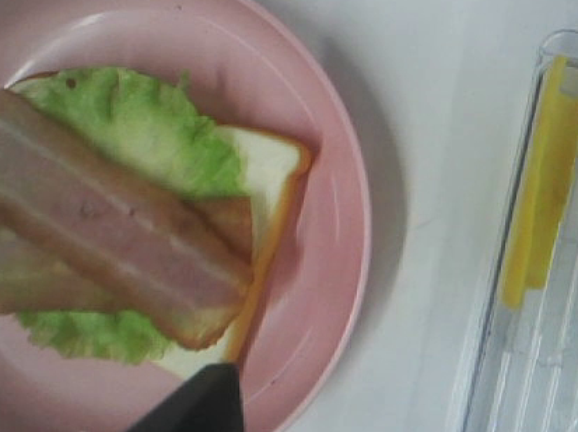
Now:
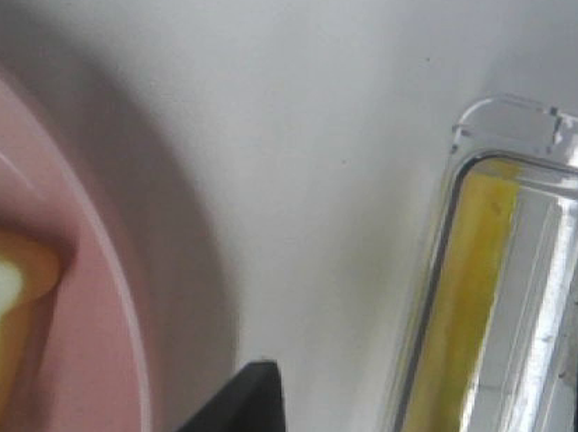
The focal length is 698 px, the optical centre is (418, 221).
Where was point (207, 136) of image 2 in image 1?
[390, 82]
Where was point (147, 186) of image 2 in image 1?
[356, 114]
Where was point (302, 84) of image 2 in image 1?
[446, 48]
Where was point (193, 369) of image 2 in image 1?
[382, 226]
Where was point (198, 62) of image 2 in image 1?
[385, 38]
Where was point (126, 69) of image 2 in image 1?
[345, 45]
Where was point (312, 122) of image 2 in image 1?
[452, 70]
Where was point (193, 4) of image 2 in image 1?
[382, 5]
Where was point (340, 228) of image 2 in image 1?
[470, 136]
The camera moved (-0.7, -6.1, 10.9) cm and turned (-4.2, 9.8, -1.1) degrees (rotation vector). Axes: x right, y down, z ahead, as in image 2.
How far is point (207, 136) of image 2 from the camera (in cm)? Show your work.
In image 1: (390, 82)
Lens distortion: small
Without the rotation = (390, 82) rotated by (4.2, -9.8, 1.1) degrees = (270, 22)
Parallax in y = 22 - 136 = -114 px
Pixels from centre = 22 - 221 = -199 px
Depth = (focal length * move down - pixels from centre * move ahead) / parallax = (698 * (-6.1) - (-199) * 10.9) / (-114) = (-4257.8 - (-2169.1)) / (-114) = -2088.7 / (-114) = 18.3 cm
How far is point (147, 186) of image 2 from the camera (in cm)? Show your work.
In image 1: (356, 114)
Lens distortion: small
Without the rotation = (356, 114) rotated by (4.2, -9.8, 1.1) degrees = (233, 54)
Parallax in y = 54 - 186 = -132 px
Pixels from centre = 54 - 221 = -167 px
Depth = (focal length * move down - pixels from centre * move ahead) / parallax = (698 * (-6.1) - (-167) * 10.9) / (-132) = (-4257.8 - (-1820.3)) / (-132) = -2437.5 / (-132) = 18.5 cm
